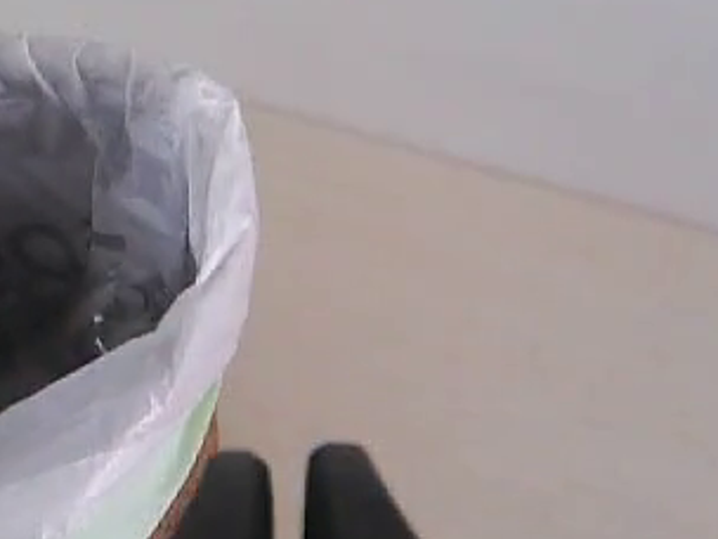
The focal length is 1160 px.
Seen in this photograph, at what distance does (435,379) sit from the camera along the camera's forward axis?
2.260ft

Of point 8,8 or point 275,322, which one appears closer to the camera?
point 275,322

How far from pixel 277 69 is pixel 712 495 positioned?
39.8cm

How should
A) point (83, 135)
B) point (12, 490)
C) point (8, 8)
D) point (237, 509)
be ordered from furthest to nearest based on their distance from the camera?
point (8, 8), point (83, 135), point (12, 490), point (237, 509)

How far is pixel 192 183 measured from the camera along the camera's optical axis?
453mm

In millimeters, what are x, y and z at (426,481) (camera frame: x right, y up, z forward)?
(36, -115, 644)

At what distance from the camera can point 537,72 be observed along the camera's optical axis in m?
0.714

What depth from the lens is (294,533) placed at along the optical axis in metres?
0.106

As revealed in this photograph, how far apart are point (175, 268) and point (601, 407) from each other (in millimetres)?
274

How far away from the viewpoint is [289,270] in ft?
2.463

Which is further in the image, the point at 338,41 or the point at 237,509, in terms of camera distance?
the point at 338,41

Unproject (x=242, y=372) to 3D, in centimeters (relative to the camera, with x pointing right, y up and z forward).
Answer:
(-7.0, -6.2, 69.8)

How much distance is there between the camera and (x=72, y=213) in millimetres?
575

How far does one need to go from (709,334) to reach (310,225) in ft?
0.844

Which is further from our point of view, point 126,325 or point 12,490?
point 126,325

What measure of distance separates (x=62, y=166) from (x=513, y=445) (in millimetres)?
290

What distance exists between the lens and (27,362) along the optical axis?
644mm

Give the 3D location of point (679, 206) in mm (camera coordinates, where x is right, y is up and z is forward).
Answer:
(202, 40, 753)

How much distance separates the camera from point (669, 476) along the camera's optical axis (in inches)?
25.25

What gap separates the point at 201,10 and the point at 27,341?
282 millimetres

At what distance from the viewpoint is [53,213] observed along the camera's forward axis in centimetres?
58.1

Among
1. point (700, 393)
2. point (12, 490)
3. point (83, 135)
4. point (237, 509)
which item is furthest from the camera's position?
point (700, 393)

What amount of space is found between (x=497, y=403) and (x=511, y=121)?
0.627ft
